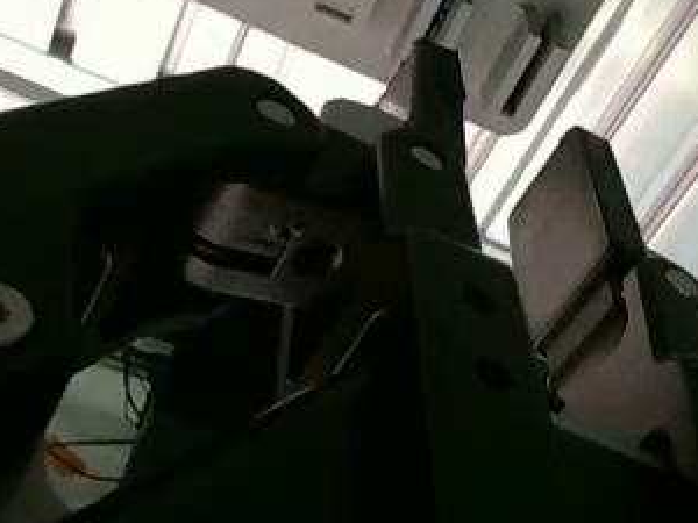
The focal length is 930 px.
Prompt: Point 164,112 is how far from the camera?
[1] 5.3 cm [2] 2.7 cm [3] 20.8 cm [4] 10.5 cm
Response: [4]

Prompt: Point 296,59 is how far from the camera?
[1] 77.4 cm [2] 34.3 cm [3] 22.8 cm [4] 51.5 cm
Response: [2]

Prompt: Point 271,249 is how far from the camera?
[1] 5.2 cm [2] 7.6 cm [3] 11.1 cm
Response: [3]

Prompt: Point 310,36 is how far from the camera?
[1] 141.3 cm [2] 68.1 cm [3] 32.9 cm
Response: [3]

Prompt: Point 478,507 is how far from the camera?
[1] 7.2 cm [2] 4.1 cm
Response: [1]

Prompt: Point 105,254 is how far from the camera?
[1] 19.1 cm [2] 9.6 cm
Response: [2]

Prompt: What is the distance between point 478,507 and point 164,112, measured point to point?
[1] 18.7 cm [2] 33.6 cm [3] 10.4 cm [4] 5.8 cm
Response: [4]

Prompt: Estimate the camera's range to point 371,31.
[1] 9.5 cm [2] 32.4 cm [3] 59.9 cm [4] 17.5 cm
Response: [2]

